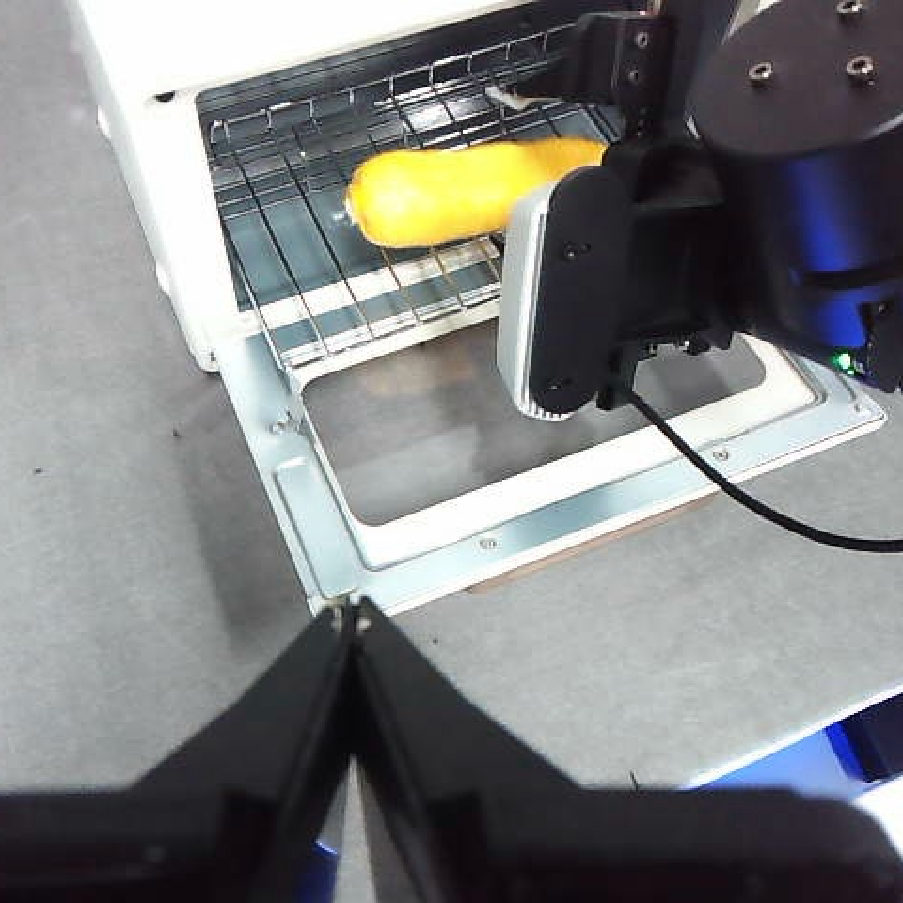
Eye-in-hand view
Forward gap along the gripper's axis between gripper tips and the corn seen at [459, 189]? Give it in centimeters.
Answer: 30.3 centimeters
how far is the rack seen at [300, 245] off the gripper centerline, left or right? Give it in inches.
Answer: Left: 1.1 inches
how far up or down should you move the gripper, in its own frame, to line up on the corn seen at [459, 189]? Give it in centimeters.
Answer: Up: 4.7 centimeters
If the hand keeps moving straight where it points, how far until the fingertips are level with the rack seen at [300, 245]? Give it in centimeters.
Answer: 35.5 centimeters
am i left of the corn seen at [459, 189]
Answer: Yes
